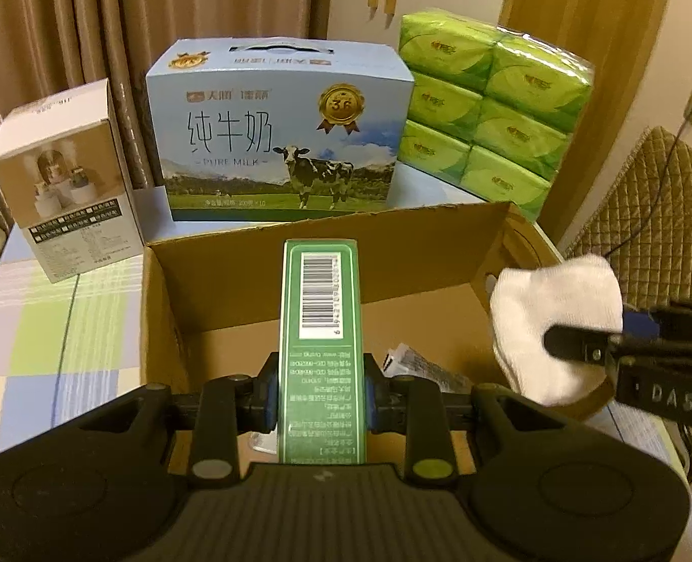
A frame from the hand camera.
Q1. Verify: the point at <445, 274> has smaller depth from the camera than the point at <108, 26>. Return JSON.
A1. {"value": true}

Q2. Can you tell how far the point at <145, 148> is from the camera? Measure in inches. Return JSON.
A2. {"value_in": 46.1}

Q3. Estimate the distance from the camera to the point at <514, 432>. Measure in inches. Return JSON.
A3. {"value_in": 2.8}

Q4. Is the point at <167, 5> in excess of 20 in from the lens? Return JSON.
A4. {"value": true}

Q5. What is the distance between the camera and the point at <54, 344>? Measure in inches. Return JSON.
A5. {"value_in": 12.1}

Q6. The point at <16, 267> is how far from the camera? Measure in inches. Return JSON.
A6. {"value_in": 13.9}

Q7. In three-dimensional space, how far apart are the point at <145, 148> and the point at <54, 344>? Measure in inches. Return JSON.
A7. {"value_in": 43.5}

